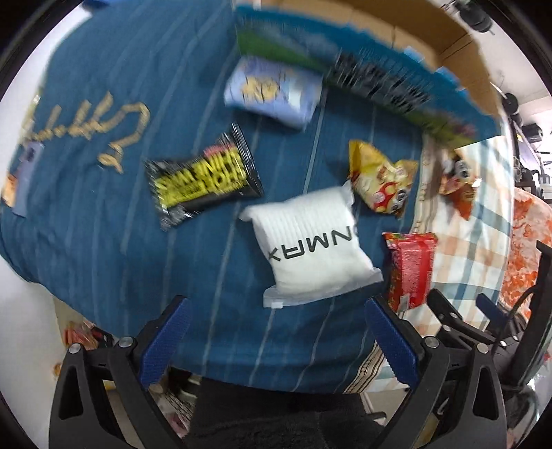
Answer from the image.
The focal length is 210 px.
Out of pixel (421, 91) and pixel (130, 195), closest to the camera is pixel (421, 91).
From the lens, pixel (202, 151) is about 0.246 meters away.
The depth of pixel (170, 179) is 0.241 meters.
